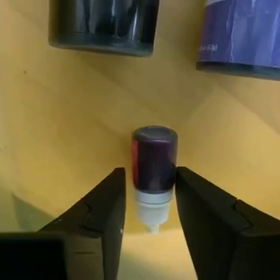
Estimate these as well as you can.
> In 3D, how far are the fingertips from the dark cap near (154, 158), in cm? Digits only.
1.4
